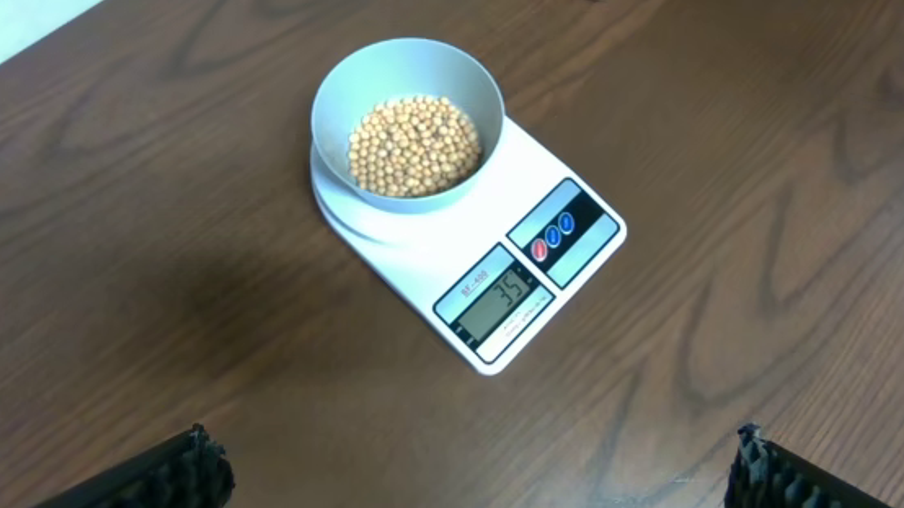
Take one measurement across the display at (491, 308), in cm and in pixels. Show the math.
Real span: about 5.2 cm
Opposite edges: (469, 331), (522, 278)
Apparent span = sqrt((522 - 469)^2 + (331 - 278)^2) = 75 px
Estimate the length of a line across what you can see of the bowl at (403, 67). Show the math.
Real span: about 11.7 cm
Opposite edges: (323, 80), (486, 162)
Apparent span = sqrt((486 - 323)^2 + (162 - 80)^2) = 182 px
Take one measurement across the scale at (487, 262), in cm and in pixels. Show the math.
Real span: about 15.2 cm
Opposite edges: (385, 282), (527, 135)
Apparent span = sqrt((527 - 385)^2 + (282 - 135)^2) = 204 px
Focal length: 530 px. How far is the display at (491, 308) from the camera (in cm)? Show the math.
Depth = focal length * real span / apparent span = 530 * 5.2 / 75 = 36.7 cm
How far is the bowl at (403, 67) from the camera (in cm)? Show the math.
Depth = focal length * real span / apparent span = 530 * 11.7 / 182 = 34.1 cm
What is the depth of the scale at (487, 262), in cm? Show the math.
Depth = focal length * real span / apparent span = 530 * 15.2 / 204 = 39.5 cm
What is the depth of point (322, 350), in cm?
36.3
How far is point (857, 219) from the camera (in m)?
0.413
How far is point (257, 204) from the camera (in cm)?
39.6
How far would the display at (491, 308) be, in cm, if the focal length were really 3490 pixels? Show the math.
Depth = focal length * real span / apparent span = 3490 * 5.2 / 75 = 242.0 cm
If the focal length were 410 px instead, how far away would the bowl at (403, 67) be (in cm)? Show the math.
Depth = focal length * real span / apparent span = 410 * 11.7 / 182 = 26.4 cm
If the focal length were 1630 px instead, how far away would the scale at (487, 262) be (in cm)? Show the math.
Depth = focal length * real span / apparent span = 1630 * 15.2 / 204 = 121.5 cm
